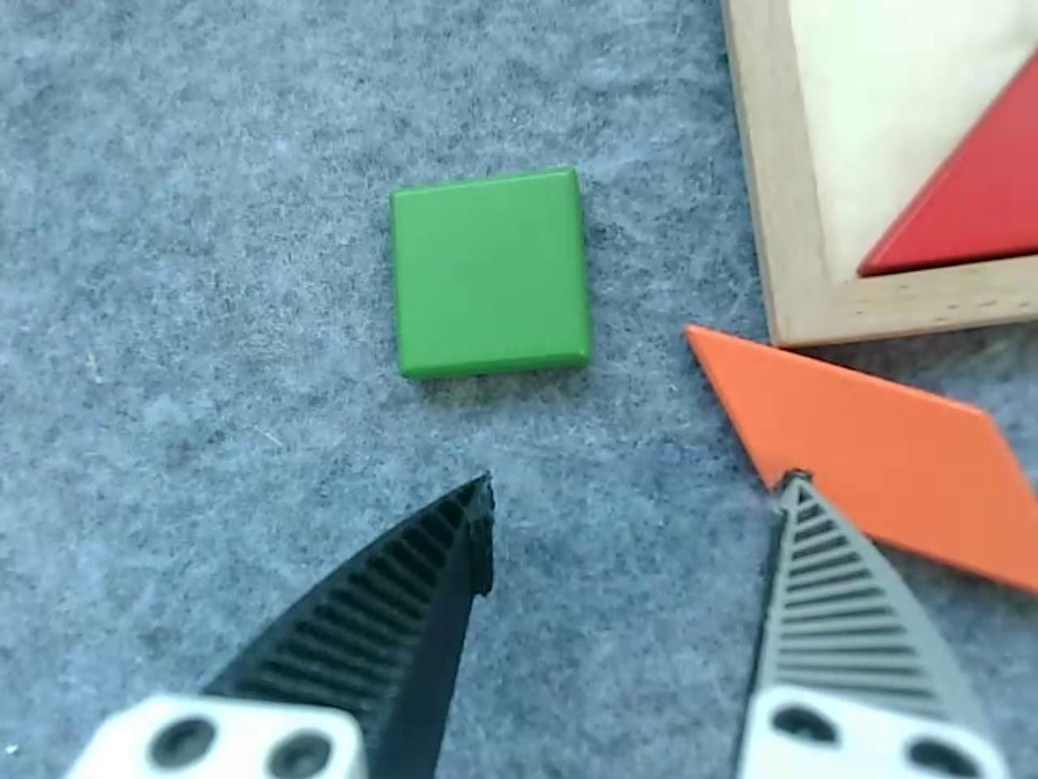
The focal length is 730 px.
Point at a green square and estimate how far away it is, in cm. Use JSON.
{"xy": [490, 273], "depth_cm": 12.9}
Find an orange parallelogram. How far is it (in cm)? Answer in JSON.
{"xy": [884, 447], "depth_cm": 11.7}
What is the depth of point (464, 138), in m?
0.141
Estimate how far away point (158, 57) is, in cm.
15.2
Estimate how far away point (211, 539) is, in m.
0.141
